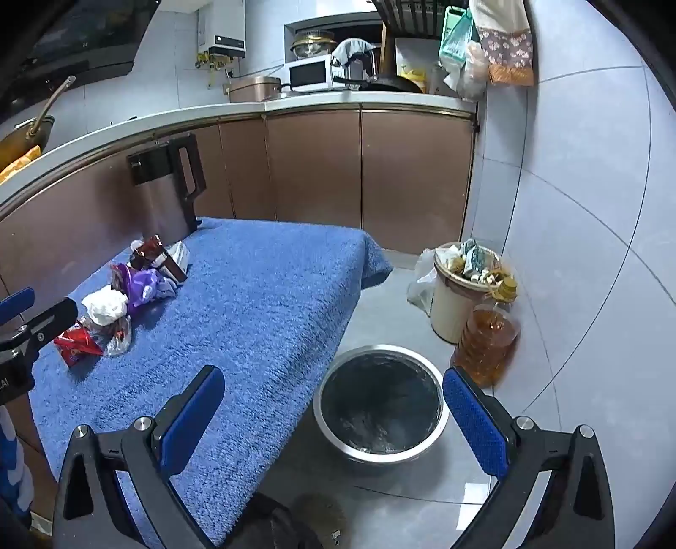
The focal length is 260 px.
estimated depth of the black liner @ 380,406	552 mm
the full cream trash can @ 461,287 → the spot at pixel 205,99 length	1708 mm
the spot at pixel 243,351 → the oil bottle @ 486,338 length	591 mm
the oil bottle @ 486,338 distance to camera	584 mm
